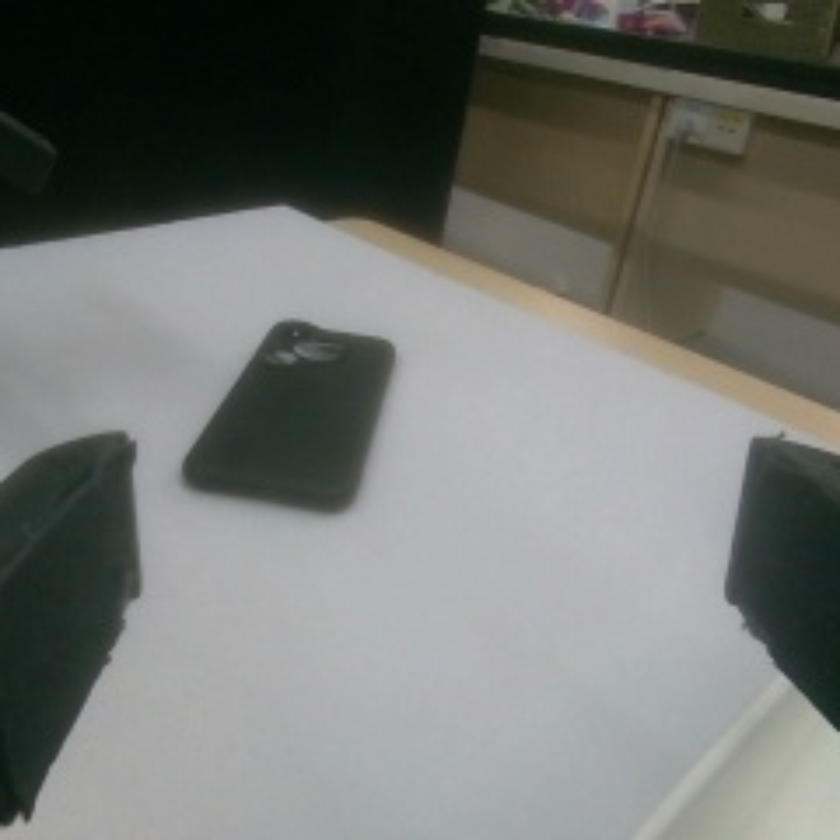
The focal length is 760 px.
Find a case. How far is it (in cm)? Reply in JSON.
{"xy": [295, 411], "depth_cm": 38.2}
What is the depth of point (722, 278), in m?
1.658
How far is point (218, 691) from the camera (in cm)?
24.4
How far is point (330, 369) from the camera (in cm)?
42.5
